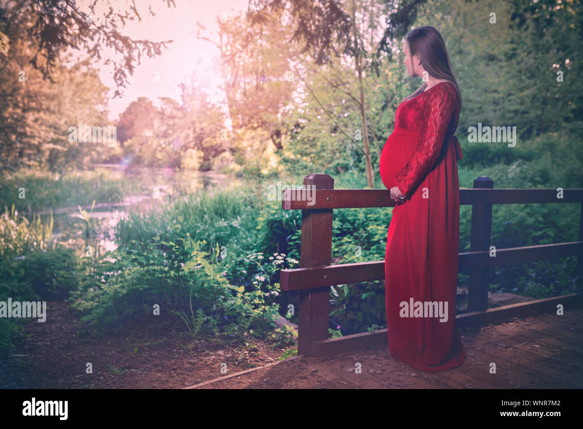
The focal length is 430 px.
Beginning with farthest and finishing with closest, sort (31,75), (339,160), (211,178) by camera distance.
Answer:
(211,178), (31,75), (339,160)

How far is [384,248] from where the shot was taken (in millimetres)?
6293

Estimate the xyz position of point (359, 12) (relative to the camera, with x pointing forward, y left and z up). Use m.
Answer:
(9.40, -1.51, 4.46)

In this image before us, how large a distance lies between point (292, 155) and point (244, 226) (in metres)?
5.17

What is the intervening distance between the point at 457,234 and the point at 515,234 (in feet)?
17.5

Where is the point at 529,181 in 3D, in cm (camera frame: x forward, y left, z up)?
(1038, -581, 80)

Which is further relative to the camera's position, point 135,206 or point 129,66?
point 135,206

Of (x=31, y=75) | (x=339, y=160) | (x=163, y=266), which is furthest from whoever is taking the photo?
(x=31, y=75)

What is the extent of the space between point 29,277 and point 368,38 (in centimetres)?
815

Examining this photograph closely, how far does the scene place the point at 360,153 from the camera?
1208cm

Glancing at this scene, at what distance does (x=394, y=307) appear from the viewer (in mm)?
3047

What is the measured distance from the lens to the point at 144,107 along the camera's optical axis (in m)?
30.5

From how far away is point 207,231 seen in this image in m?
8.14

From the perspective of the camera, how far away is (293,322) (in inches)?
221

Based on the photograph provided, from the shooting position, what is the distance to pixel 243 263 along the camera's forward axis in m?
6.52

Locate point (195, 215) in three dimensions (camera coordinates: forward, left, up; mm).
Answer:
(9180, 2067, -24)

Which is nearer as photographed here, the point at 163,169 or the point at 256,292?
the point at 256,292

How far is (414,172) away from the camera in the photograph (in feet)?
9.39

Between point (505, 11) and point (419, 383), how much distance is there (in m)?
16.5

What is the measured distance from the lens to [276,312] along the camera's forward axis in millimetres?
5133

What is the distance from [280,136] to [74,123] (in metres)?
10.1

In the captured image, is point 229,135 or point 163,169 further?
point 163,169

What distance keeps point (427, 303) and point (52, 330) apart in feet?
14.6
